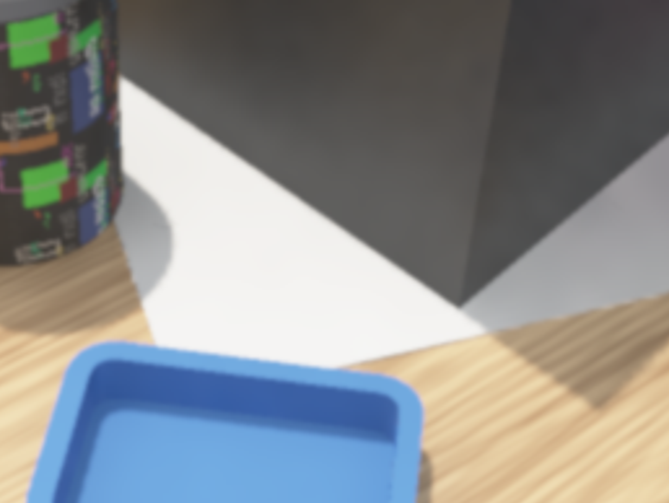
Euclidean distance the tray at x=226, y=480 to the surface at x=273, y=66: 14 cm
Euclidean distance the surface at x=626, y=185 to the surface at x=444, y=221: 10 cm
Euclidean distance the surface at x=452, y=369 to the surface at x=377, y=117: 9 cm
Euclidean distance the surface at x=429, y=195 to the surface at x=146, y=117: 13 cm
the surface at x=452, y=369 range from camera: 54 cm
